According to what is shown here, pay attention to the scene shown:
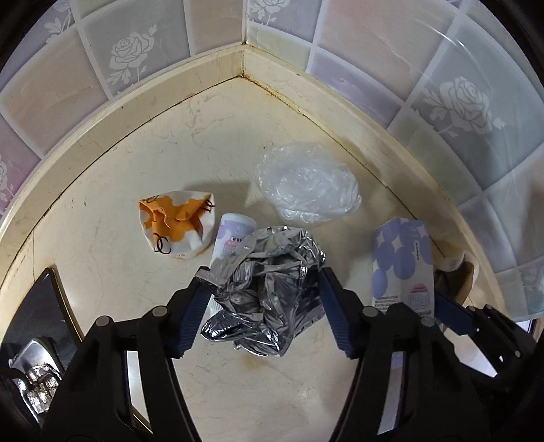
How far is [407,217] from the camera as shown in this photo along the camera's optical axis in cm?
18.9

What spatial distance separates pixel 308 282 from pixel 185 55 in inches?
10.71

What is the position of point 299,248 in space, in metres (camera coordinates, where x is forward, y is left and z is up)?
(0.117, -0.018, -0.019)

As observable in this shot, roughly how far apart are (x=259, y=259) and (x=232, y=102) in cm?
20.3

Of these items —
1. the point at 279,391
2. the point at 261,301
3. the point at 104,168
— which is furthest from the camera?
the point at 104,168

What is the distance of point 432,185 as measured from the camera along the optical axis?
6.04 inches

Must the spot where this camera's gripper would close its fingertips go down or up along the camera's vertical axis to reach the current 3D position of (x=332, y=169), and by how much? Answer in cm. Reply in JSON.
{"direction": "up", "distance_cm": 6.7}

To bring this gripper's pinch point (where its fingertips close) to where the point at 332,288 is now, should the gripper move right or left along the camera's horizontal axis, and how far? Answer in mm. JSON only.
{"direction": "right", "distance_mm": 31}

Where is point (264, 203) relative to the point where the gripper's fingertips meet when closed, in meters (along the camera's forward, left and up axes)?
(0.054, 0.003, 0.045)

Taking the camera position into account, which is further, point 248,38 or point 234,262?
point 248,38

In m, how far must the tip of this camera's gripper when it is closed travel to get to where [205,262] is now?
0.060

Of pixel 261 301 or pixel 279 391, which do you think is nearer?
pixel 261 301

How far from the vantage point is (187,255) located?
0.492ft

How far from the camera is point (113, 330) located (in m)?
0.059

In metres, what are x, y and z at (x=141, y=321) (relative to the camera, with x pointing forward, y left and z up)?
(0.065, 0.050, -0.042)

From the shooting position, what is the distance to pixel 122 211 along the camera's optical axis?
0.174 meters

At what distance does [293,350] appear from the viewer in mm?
142

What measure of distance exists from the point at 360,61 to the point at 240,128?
0.472 ft

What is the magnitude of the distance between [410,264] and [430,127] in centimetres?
11.5

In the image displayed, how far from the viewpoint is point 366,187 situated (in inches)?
7.78

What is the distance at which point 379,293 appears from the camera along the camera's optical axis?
144 millimetres

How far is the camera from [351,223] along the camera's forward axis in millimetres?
183

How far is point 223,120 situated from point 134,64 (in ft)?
0.430

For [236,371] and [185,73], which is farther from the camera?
[185,73]

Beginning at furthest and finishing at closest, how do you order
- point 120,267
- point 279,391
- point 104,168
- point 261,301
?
point 104,168 > point 120,267 > point 279,391 > point 261,301

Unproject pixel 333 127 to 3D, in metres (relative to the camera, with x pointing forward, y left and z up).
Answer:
(0.204, -0.071, 0.094)

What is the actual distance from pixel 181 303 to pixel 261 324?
44mm
